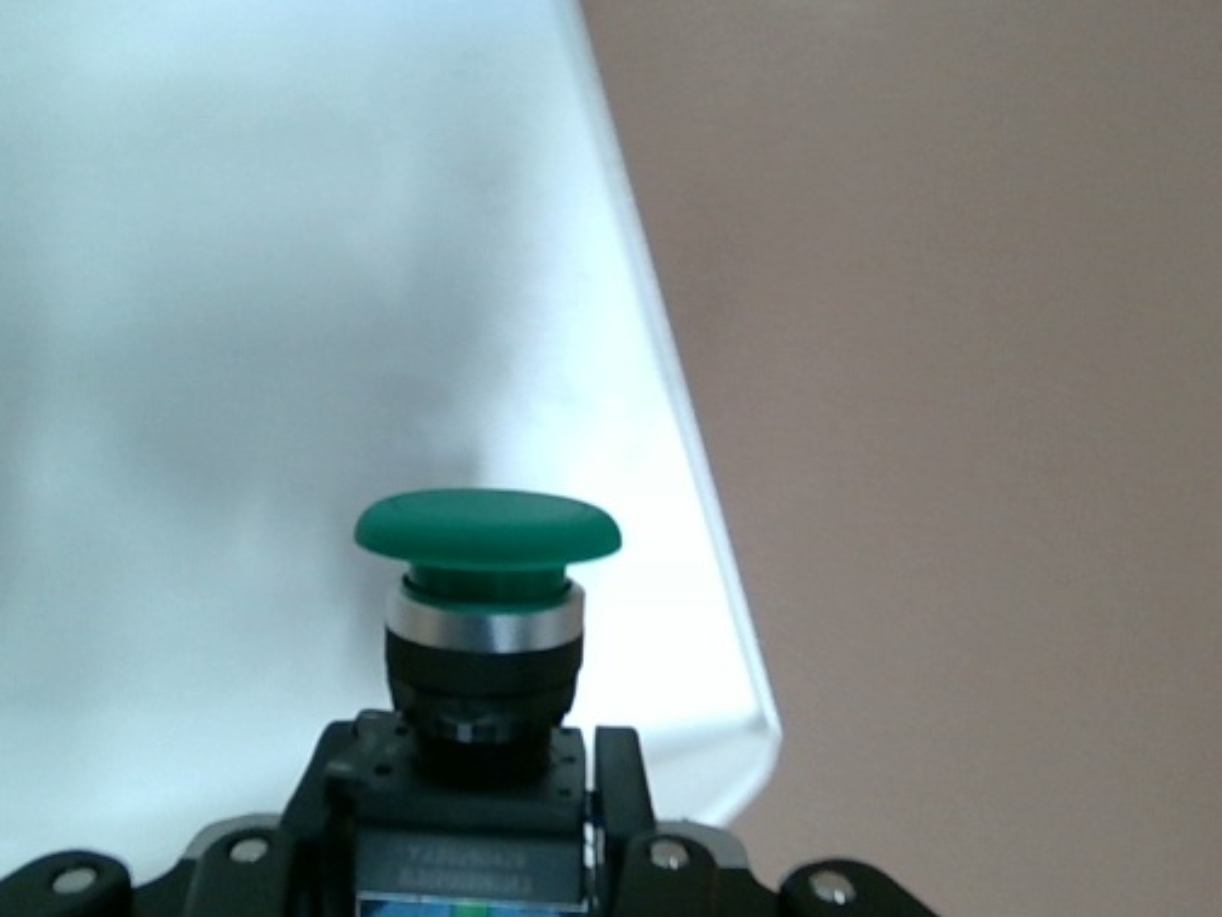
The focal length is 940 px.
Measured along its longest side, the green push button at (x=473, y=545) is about 4 centimetres.
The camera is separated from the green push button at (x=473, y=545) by 13 centimetres.
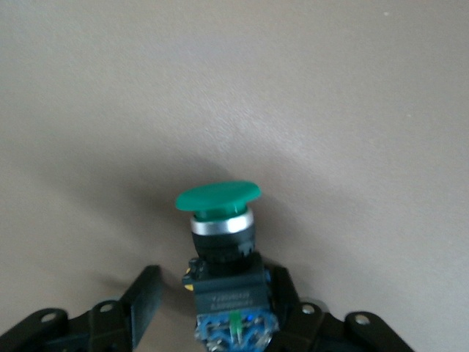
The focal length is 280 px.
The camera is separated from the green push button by 12 centimetres.
